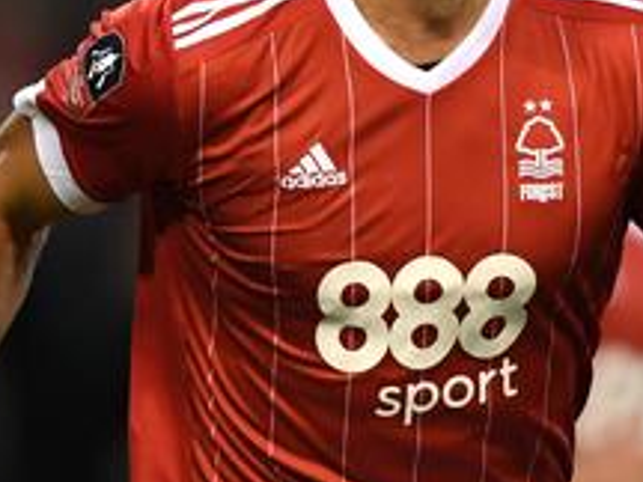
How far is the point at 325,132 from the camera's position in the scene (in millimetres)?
11718

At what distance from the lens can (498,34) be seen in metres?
11.9

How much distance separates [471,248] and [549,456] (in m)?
0.57

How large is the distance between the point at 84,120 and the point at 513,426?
2.76ft

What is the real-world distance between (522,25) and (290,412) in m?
0.68

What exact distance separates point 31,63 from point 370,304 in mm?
13043

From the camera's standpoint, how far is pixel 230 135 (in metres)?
11.7

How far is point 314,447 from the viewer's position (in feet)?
39.0

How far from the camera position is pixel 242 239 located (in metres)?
11.8

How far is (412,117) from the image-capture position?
11.8 meters

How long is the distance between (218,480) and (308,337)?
295 mm

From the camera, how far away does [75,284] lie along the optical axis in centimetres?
2328

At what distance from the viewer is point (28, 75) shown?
81.0 ft

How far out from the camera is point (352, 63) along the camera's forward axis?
11.8m

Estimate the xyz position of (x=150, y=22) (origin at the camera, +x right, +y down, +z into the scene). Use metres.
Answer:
(-0.25, -0.32, 11.69)

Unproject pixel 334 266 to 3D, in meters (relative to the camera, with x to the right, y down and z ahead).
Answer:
(0.02, 0.04, 11.73)

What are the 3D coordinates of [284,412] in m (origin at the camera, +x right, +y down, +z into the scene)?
(-0.06, 0.26, 11.88)

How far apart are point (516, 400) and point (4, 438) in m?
11.4
